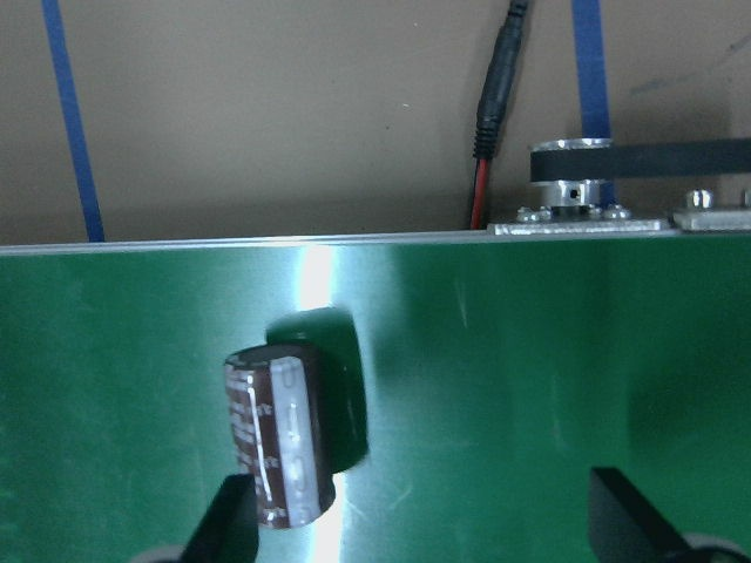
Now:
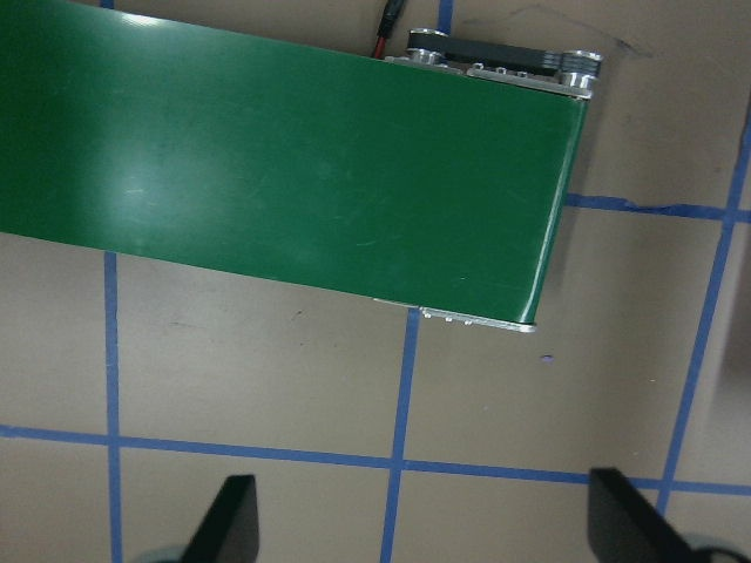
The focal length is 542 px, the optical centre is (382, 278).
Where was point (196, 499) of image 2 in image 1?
out of view
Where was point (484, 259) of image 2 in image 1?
out of view
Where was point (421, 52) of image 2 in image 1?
[561, 185]
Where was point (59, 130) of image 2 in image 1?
[20, 430]
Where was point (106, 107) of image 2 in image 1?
[67, 389]
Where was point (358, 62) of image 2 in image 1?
[435, 249]
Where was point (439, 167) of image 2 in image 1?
[650, 423]
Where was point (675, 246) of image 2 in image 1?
out of view
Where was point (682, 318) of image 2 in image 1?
out of view
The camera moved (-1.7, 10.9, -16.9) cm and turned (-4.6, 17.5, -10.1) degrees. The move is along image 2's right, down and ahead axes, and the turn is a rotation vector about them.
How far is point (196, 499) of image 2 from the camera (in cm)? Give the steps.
In image 1: out of view, so can't triangulate
Depth: about 48.0 cm
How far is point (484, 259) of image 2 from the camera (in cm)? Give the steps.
In image 1: out of view, so can't triangulate
Depth: about 35.8 cm
